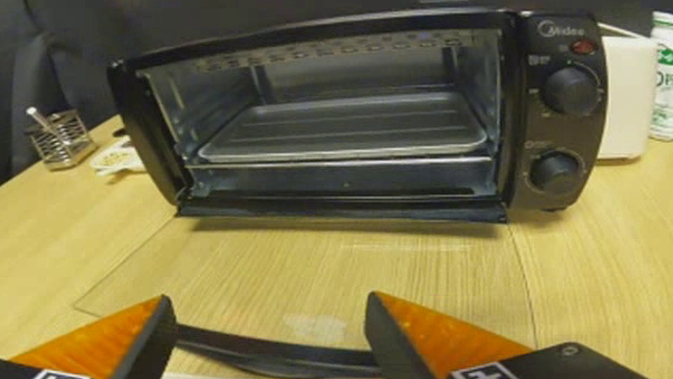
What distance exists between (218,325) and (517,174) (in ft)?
0.78

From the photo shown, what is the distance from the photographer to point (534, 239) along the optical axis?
29.0cm

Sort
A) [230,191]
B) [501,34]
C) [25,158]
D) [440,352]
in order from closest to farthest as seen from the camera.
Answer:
[440,352], [501,34], [230,191], [25,158]

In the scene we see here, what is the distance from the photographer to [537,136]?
0.760 feet

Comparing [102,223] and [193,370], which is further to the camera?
[102,223]

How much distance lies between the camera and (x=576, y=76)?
7.42 inches

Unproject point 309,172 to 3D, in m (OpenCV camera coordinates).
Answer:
(-0.022, -0.016, 0.324)

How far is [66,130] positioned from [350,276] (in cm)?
55.6

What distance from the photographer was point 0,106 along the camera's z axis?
27.74 inches

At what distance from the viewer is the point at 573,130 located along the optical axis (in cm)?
22.0

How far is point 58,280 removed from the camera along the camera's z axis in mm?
293

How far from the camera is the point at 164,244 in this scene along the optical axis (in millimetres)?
338

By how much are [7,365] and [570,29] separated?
291 mm

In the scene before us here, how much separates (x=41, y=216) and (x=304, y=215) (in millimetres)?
366

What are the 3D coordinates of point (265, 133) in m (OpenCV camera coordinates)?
(-0.068, -0.062, 0.370)

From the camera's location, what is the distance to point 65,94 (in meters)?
0.88

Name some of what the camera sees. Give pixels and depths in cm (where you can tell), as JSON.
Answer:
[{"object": "small wire basket", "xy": [61, 138]}, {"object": "white box", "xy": [626, 95]}, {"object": "black toaster oven", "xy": [359, 109]}, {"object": "bottle", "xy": [670, 77]}, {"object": "dark handle", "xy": [268, 350], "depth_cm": 19.9}]

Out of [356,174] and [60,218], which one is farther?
[60,218]
